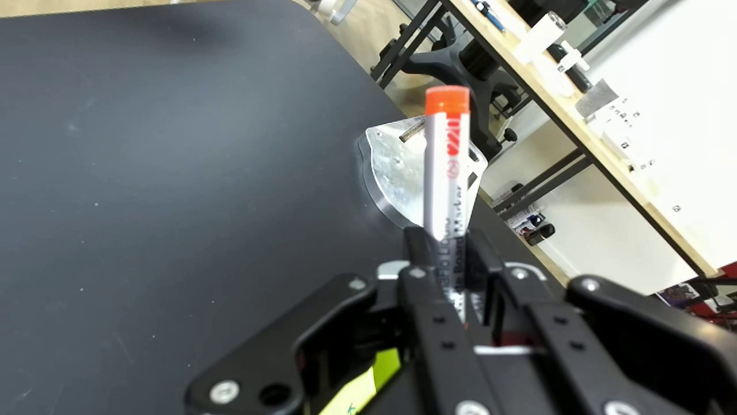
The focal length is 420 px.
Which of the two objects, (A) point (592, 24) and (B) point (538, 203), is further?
(A) point (592, 24)

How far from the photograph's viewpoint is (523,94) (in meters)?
2.807

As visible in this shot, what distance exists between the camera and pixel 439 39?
9.036ft

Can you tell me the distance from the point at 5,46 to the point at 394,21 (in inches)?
107.57

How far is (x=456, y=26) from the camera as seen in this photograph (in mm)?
2651

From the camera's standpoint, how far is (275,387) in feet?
0.276

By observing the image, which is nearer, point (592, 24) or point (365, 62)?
point (365, 62)

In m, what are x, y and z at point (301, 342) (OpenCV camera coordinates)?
(-0.016, 0.030, 0.095)

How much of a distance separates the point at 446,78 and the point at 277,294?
2.100 m

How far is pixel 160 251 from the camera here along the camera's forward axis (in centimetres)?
33.0

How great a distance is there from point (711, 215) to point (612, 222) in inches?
14.79

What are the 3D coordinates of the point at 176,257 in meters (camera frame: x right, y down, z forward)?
(-0.154, 0.038, 0.335)

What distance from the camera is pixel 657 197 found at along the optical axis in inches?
59.38

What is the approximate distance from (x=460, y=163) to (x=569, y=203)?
2.197 m

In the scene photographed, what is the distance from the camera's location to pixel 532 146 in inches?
84.31

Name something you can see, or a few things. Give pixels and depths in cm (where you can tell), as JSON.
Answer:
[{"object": "marker", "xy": [448, 167], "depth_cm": 16.1}, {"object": "cup", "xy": [369, 383]}]

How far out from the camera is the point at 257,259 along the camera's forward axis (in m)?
0.377

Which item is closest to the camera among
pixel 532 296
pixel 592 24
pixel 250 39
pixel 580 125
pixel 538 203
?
pixel 532 296
